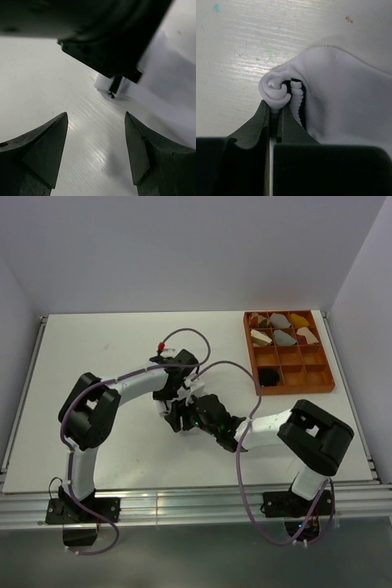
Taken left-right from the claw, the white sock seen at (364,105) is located 6.8 cm right.
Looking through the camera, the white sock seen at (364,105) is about 15.1 cm away.
